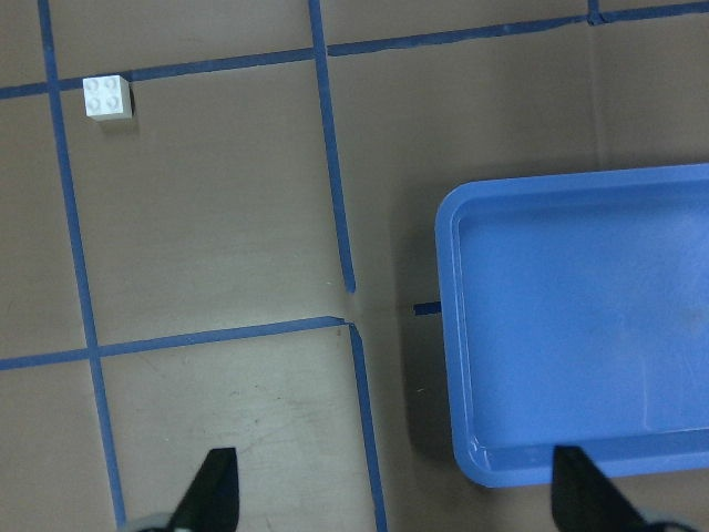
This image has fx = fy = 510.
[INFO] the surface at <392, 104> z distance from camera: 18.2 inches
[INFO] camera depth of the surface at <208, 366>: 18.6 inches
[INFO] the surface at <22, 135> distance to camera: 18.3 inches
